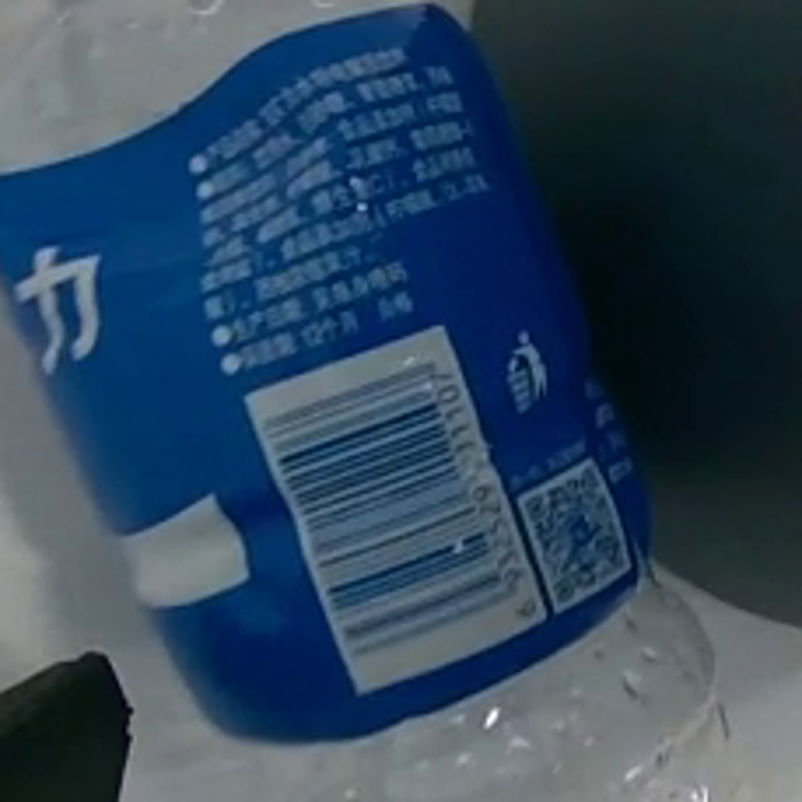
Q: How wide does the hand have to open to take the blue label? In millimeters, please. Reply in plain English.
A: roughly 56 mm
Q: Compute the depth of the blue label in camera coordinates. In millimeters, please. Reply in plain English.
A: 136 mm, roughly.
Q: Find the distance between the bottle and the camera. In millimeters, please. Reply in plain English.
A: About 136 mm from the camera.
